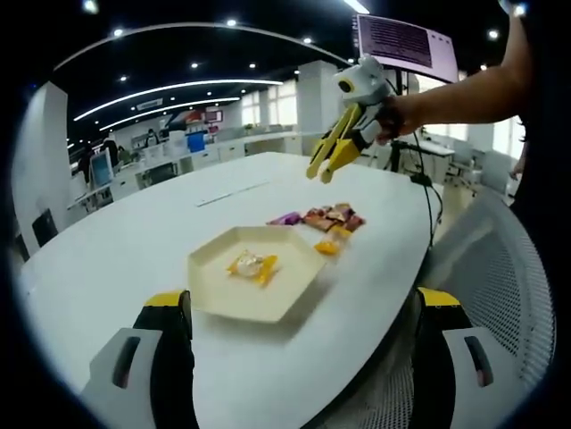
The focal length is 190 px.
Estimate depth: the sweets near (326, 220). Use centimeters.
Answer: 39.9 cm, roughly.
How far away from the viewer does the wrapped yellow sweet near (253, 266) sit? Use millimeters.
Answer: 273 mm from the camera.
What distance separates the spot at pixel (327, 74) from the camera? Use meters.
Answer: 3.562 m or so.
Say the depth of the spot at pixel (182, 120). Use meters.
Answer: Close to 4.749 m.
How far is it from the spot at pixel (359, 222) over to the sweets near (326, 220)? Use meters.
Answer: It's about 0.078 m.
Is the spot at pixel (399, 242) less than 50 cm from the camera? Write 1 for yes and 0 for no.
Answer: 1
